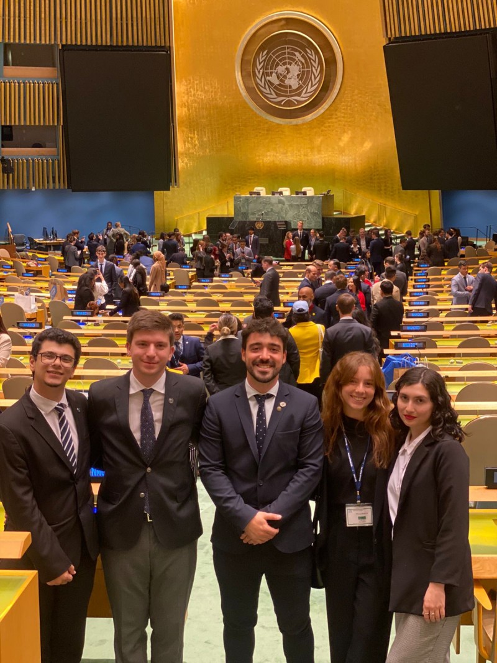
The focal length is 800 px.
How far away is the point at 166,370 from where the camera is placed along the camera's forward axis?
3168mm

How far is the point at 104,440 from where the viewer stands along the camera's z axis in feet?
9.93

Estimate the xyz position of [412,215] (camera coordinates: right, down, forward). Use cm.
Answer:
(534, -375, 2591)

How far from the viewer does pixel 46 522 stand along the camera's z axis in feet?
9.37

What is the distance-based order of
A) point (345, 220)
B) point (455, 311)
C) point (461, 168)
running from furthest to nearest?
point (345, 220), point (461, 168), point (455, 311)

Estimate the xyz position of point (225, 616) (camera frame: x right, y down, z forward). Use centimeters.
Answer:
(-9, 112, 313)

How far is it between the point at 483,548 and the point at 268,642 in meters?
1.25

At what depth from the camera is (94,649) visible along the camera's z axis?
378 centimetres

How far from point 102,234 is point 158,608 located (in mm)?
20964

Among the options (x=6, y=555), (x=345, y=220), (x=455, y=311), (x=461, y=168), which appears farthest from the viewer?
(x=345, y=220)

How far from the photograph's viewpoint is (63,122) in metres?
22.4

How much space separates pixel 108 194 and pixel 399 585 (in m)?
24.9

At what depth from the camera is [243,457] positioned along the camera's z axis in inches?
119

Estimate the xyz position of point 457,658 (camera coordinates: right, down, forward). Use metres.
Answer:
(0.96, 1.51, 3.68)

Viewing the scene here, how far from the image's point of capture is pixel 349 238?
20594 millimetres

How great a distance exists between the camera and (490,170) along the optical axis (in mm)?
18828

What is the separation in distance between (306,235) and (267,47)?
336 inches

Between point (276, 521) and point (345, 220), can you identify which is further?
point (345, 220)

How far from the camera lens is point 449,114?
63.7 feet

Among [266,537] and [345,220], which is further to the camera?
[345,220]

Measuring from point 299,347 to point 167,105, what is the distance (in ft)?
50.2

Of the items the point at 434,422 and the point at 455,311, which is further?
the point at 455,311

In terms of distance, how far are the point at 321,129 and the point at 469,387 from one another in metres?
22.3
